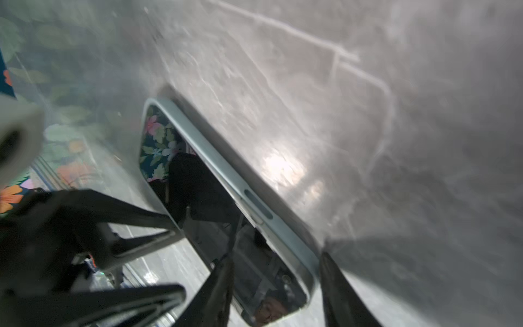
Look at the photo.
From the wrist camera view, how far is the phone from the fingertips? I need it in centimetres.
4

